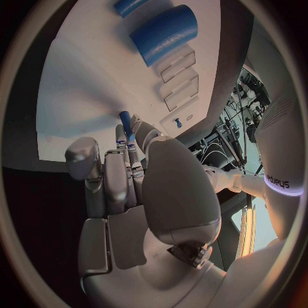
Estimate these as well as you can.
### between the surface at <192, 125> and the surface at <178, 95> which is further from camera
The surface at <192, 125>.

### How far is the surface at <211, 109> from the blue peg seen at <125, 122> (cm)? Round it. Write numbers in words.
Thirty-two centimetres.

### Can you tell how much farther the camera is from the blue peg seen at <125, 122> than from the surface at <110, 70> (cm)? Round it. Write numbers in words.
Five centimetres.

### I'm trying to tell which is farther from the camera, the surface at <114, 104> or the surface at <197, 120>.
The surface at <197, 120>.

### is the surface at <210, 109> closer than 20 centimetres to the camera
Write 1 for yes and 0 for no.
0

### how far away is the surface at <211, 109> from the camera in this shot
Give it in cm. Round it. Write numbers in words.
Twenty-seven centimetres.

